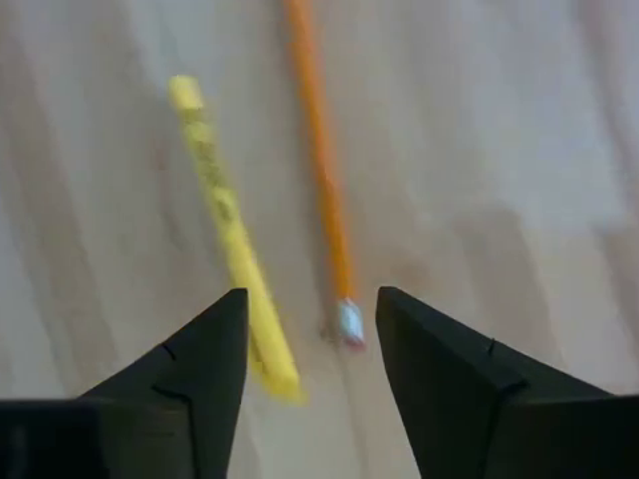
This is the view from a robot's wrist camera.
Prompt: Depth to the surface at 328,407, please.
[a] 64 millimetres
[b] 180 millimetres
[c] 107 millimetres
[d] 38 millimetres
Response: b

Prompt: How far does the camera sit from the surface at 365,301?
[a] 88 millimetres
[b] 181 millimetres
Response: b

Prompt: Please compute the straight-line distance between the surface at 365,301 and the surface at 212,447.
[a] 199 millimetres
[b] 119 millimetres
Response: b

